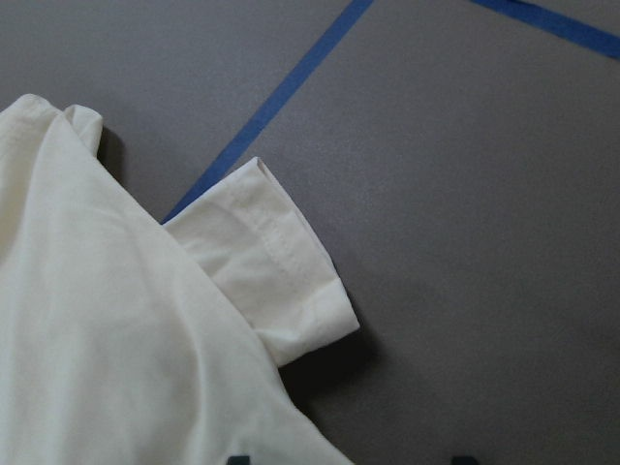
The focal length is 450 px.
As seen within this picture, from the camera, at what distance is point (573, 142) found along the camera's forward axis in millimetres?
169

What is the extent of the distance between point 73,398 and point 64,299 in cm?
4.1

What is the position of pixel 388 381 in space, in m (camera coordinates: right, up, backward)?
(0.028, -0.054, -0.162)

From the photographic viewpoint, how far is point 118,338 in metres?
0.17

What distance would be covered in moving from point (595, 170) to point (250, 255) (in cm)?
13.7

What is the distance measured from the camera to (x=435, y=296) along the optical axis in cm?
16.6

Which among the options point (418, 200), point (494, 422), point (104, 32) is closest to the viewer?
point (494, 422)

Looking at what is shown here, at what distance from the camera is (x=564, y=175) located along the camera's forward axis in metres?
0.17

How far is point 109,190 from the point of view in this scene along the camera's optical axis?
0.679ft

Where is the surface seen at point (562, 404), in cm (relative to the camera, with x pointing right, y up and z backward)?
(8.1, -5.6, -14.3)

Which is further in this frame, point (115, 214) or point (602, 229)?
point (115, 214)

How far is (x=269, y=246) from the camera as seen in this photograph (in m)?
0.19

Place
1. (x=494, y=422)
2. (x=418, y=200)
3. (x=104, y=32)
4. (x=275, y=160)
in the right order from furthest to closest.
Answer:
(x=104, y=32) > (x=275, y=160) > (x=418, y=200) > (x=494, y=422)

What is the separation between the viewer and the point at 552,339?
0.493 feet

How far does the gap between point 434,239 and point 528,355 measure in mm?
51

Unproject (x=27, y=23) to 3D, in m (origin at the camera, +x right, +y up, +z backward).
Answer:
(-0.195, 0.143, -0.306)

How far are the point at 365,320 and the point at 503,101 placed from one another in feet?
0.34

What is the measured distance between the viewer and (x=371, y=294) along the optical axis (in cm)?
17.4

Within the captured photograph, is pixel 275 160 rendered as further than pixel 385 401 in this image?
Yes

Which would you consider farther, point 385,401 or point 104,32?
point 104,32

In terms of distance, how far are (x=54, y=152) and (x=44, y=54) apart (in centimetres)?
10.6

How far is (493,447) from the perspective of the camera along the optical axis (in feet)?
0.48

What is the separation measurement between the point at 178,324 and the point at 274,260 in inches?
1.77
